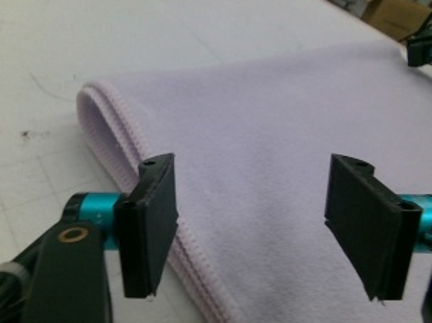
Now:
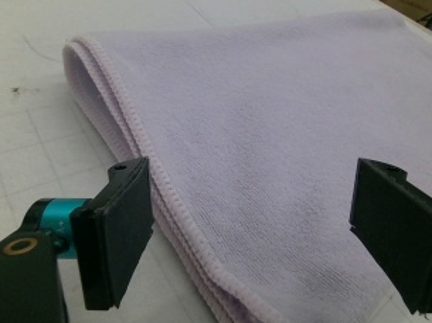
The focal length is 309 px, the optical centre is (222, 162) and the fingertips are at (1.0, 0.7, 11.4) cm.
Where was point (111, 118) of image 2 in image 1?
[127, 165]
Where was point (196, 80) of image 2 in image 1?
[211, 120]
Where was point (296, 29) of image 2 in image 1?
[303, 62]
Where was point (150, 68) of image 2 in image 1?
[166, 111]
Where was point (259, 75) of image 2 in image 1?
[272, 112]
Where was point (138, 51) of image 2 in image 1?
[153, 94]
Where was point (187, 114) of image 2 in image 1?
[205, 159]
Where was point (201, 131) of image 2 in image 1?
[221, 178]
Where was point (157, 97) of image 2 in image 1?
[175, 141]
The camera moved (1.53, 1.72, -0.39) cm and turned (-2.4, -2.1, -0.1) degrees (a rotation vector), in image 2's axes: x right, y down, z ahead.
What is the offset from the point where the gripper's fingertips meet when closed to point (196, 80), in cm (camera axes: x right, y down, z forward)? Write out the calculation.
In image 1: (211, 120)
Lens distortion: small
Corrected for the turn = (211, 120) rotated by (2.4, 2.1, 0.1) degrees = (222, 107)
Shift in y = 107 − 80 = 27 px
Pixels from centre = 107 − 162 = -55 px
Depth = (focal length × move down − pixels from centre × move ahead) / shift = (309 × 1.72 − (-55) × (-0.39)) / 27 = (531.48 − 21.45) / 27 = 510.03 / 27 = 18.9 cm
Right of the camera = (x − centre x) × depth / focal length = (196 − 222) × 18.9 / 309 = -1.6 cm
Down from the camera = (y − centre y) × depth / focal length = (80 − 162) × 18.9 / 309 = -5.0 cm
Offset = (right, down, depth) − fingertips = (-1.6, -5.0, 18.9) − (1.0, 0.7, 11.4) = (-2.6, -5.7, 7.5) cm
Between the fingers? no
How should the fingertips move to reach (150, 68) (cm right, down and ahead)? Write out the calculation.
In image 1: (166, 111)
Lens distortion: small
Corrected for the turn = (166, 111) rotated by (2.4, 2.1, 0.1) degrees = (177, 98)
Shift in y = 98 − 68 = 30 px
Pixels from centre = 98 − 162 = -64 px
Depth = (focal length × move down − pixels from centre × move ahead) / shift = (309 × 1.72 − (-64) × (-0.39)) / 30 = (531.48 − 24.96) / 30 = 506.52 / 30 = 16.9 cm
Right of the camera = (x − centre x) × depth / focal length = (150 − 222) × 16.9 / 309 = -3.9 cm
Down from the camera = (y − centre y) × depth / focal length = (68 − 162) × 16.9 / 309 = -5.1 cm
Offset = (right, down, depth) − fingertips = (-3.9, -5.1, 16.9) − (1.0, 0.7, 11.4) = (-4.9, -5.8, 5.5) cm
Between the fingers? no
